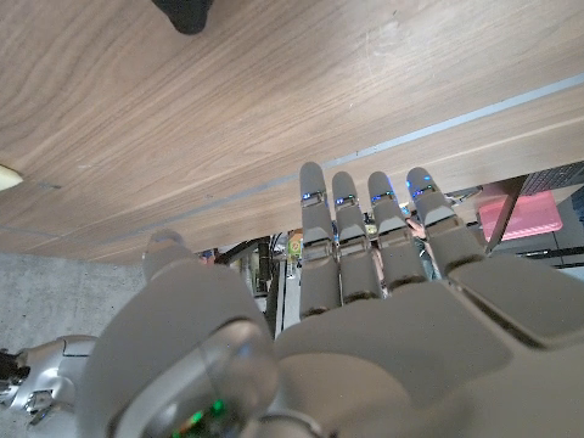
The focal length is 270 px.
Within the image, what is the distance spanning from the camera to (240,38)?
0.223m

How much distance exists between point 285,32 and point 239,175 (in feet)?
0.767

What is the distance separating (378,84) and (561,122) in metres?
0.285

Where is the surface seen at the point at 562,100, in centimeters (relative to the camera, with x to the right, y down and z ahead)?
(32.0, -12.8, 32.8)

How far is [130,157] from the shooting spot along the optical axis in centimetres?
35.9

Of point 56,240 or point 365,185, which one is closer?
point 365,185

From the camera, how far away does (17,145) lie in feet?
1.049

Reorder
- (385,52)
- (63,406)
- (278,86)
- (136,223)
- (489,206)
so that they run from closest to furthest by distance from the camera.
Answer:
(385,52), (278,86), (63,406), (136,223), (489,206)

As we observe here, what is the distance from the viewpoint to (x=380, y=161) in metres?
0.422

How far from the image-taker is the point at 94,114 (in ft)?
0.934

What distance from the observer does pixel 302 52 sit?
24.0 centimetres

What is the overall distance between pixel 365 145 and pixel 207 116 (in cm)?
21.1

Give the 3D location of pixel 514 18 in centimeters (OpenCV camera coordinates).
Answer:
(18.0, -14.9, 22.8)

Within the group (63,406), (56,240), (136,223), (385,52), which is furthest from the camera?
(56,240)

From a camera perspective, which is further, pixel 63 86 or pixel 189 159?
pixel 189 159

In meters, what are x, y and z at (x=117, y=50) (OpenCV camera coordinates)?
(-0.142, -0.125, 0.224)

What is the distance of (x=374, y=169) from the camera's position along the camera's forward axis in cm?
44.7

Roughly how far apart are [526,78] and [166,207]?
54.8 centimetres

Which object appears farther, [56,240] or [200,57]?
[56,240]

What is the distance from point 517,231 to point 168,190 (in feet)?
3.487

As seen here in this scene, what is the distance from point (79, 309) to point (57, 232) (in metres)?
0.355

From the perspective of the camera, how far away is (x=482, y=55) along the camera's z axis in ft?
0.849

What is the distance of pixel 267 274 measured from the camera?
817 mm
